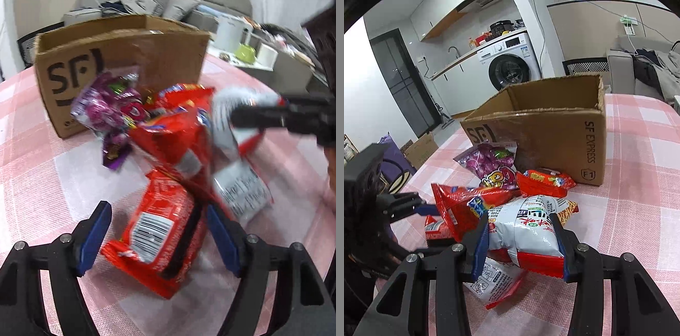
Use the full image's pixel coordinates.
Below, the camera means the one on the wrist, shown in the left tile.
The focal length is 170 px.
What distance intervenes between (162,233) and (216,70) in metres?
0.41

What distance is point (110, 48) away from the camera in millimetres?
135

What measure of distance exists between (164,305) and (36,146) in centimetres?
23.5

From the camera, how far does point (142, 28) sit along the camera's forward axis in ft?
0.95

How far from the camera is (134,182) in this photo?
0.17 metres

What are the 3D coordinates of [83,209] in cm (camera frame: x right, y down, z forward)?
(-7.9, 4.0, 14.4)

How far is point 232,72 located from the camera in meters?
0.39

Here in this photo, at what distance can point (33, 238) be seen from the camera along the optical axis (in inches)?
4.58

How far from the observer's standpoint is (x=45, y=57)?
9.9 cm

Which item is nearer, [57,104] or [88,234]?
[88,234]

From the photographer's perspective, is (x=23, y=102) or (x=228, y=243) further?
(x=23, y=102)

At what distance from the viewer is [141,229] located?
0.361ft

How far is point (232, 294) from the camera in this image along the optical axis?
4.48 inches

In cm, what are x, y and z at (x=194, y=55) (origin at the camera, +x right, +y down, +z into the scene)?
(4.1, -16.6, 21.2)

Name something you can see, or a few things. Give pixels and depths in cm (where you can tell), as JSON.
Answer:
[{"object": "red pack", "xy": [160, 235], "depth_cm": 10.8}, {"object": "small purple pack", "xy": [115, 152], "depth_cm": 17.8}, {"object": "big red bag", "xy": [177, 132]}, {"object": "open cardboard SF box", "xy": [121, 57], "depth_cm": 15.2}, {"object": "pink checked table", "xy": [11, 157]}]

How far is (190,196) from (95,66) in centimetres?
15.5

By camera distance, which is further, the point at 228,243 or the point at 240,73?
the point at 240,73

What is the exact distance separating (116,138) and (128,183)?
4.7cm
